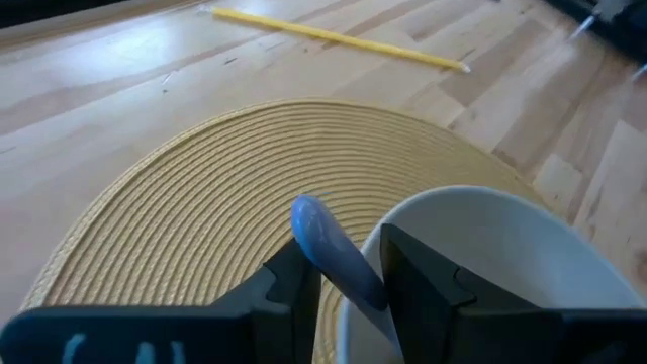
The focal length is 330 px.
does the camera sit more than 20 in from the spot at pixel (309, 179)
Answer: no
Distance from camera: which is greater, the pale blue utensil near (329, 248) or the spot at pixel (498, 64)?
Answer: spot at pixel (498, 64)
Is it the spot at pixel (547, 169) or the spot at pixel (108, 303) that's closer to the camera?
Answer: spot at pixel (108, 303)
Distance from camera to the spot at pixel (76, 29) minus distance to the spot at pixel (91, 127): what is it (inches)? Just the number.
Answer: 1.8
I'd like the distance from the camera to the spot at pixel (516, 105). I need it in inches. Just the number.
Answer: 15.4
